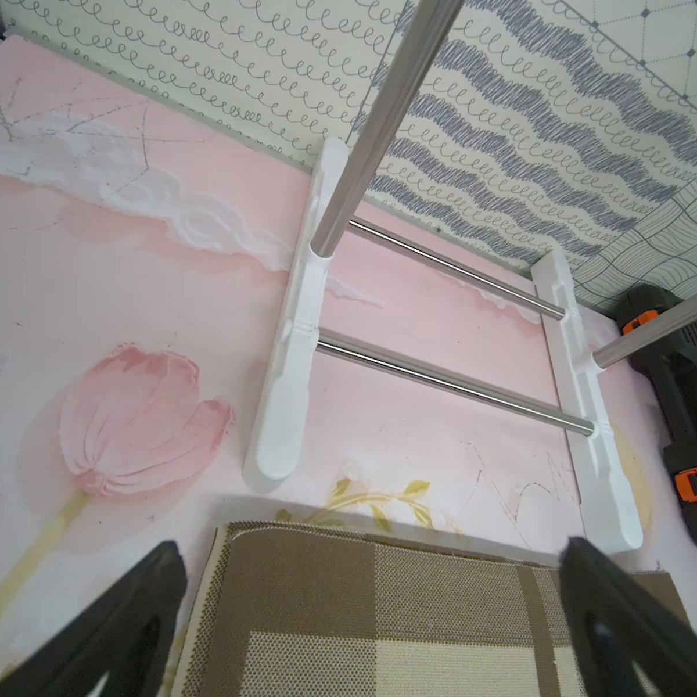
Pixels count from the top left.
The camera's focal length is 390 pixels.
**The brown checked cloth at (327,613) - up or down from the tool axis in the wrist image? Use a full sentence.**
Pointing the TCP at the brown checked cloth means moving it in the image down.

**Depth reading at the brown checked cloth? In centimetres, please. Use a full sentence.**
From the viewpoint of this photo, the brown checked cloth is 26.0 cm away.

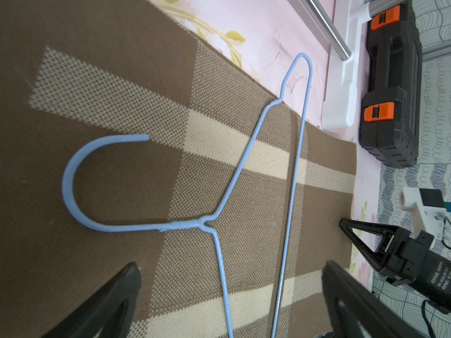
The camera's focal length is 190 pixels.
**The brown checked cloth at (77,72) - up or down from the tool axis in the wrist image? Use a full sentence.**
Pointing the TCP at the brown checked cloth means moving it in the image up.

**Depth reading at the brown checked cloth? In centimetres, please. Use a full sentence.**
From the viewpoint of this photo, the brown checked cloth is 10.8 cm away.

